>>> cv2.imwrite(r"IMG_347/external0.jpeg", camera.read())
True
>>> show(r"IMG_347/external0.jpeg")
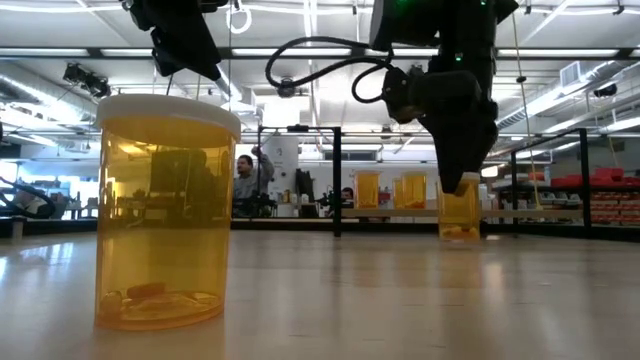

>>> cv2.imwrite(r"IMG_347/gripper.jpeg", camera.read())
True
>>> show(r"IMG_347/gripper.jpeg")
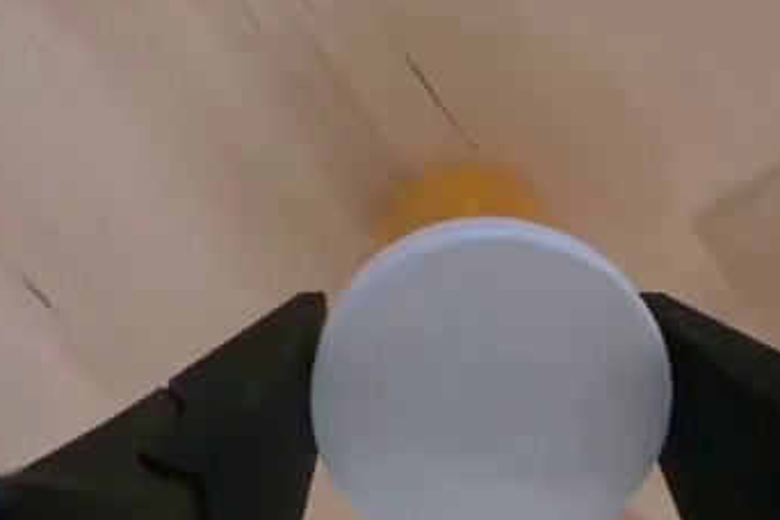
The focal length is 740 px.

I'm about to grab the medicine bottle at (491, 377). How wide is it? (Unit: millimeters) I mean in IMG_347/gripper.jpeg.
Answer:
44 mm
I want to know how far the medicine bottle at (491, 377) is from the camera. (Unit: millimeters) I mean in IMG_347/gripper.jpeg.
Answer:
87 mm
